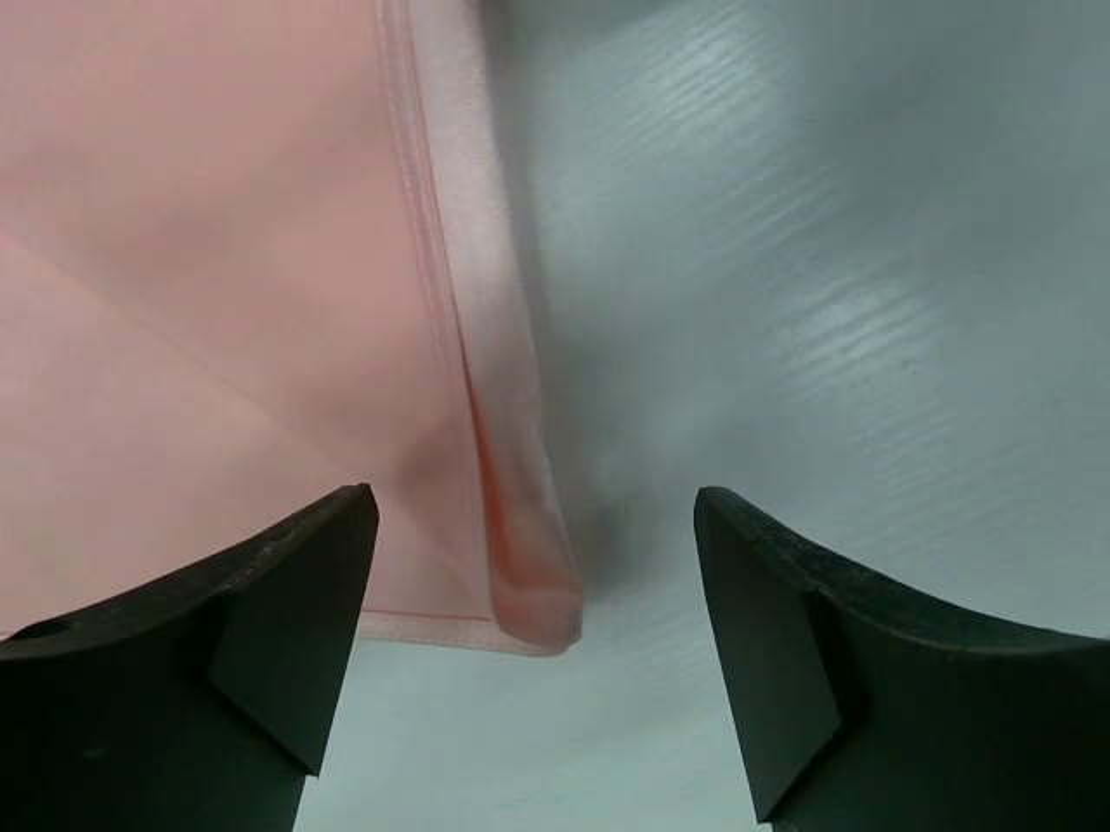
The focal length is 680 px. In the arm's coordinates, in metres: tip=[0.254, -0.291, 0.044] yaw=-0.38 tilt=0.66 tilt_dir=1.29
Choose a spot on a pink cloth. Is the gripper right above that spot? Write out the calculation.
Pink cloth: pixel (264, 307)
Going straight down, the gripper lands at: (546, 461)
Error right in the image ≈ -0.072 m
Error up in the image ≈ 0.040 m
Image right, in the arm's axes = (cos(yaw), sin(yaw)) = (cos(-0.38), sin(-0.38)) = (0.929, -0.371)
Image up, in the arm's axes = (-sin(yaw), cos(yaw)) = (0.371, 0.929)
Move = error right · image right + error up · image up = -0.072 · (0.929, -0.371) + 0.040 · (0.371, 0.929) = (-0.052, 0.064) m
Goal = tip + move = (0.254, -0.291) + (-0.052, 0.064) = (0.202, -0.227) m
Length of the move = √((-0.052)² + 0.064²) = 0.082 m
Lined up (within 0.02 m)? 0.082 ≥ 0.02, so no
